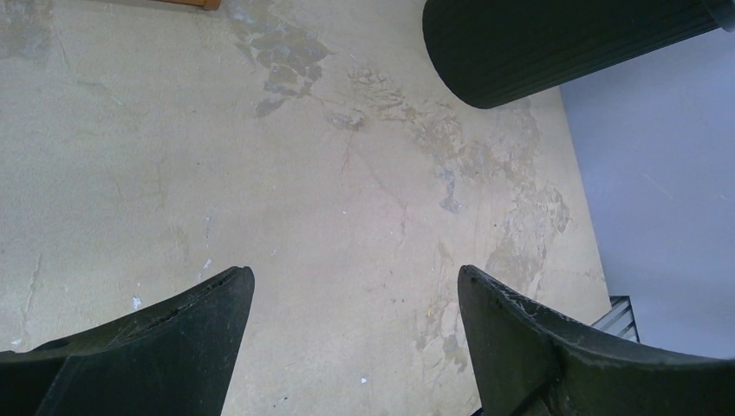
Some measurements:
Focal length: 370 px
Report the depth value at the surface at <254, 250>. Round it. about 0.32 meters
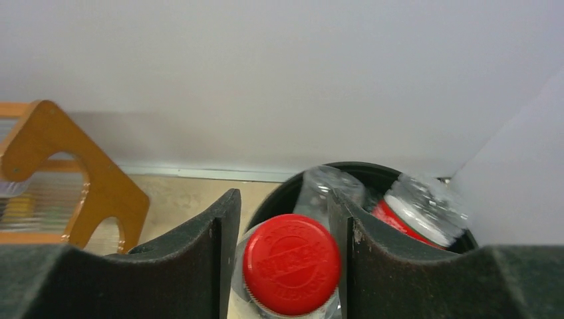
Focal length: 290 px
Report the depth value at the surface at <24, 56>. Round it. about 0.40 meters
